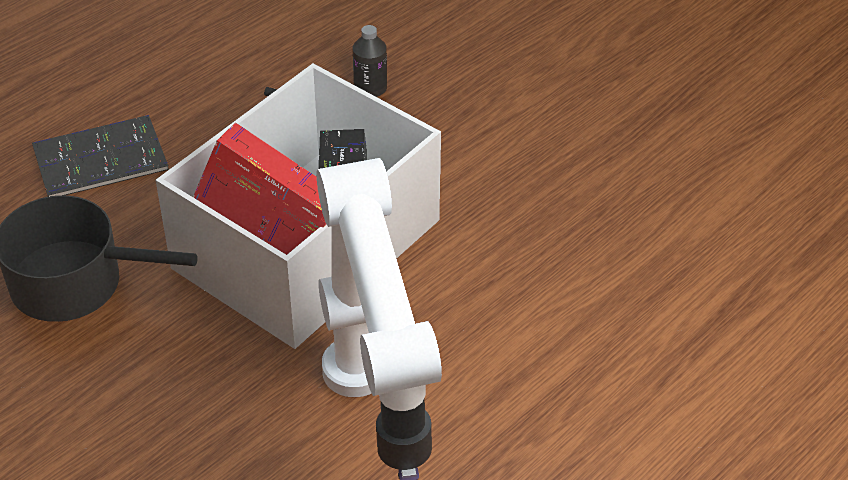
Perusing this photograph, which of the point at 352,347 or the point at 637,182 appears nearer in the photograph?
the point at 352,347

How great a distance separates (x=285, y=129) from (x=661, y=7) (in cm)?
95.6

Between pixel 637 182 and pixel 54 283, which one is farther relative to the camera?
pixel 637 182

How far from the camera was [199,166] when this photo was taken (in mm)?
2530

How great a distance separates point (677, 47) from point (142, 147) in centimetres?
113.1

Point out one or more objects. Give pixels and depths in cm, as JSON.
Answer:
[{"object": "box", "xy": [260, 190], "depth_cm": 240.0}, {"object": "bottle", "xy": [370, 62], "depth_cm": 288.8}]

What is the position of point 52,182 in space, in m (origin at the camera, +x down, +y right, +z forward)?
(-0.109, -0.703, 2.759)

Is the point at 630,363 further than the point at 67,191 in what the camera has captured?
No

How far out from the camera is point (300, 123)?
8.939 ft

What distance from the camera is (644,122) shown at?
2.91 m

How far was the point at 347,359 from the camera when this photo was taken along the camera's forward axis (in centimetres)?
238.5

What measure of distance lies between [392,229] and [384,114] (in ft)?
0.69

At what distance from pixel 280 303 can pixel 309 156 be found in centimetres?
45.9

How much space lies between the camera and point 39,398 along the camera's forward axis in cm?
241.5

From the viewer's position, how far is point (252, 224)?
8.042ft

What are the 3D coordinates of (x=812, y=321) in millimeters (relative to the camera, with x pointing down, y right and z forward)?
(142, 678, 2544)

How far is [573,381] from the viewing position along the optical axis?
244.8cm

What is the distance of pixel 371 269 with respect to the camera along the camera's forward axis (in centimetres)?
198.9
